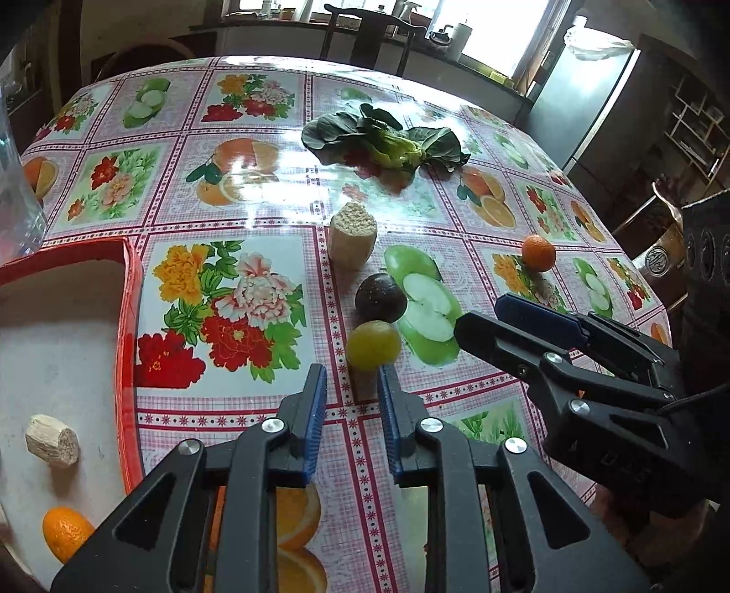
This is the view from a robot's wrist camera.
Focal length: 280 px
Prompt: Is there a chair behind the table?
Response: Yes, there is.

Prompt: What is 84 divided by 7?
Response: 84 divided by 7 is 12.

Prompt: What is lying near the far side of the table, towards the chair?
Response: It is a bunch of leafy green vegetables.

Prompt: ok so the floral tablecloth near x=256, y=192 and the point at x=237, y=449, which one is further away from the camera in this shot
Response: the floral tablecloth near x=256, y=192

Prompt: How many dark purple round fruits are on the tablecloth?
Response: There is one dark purple round fruit.

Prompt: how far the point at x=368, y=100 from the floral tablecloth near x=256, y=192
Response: approximately 0.213 m

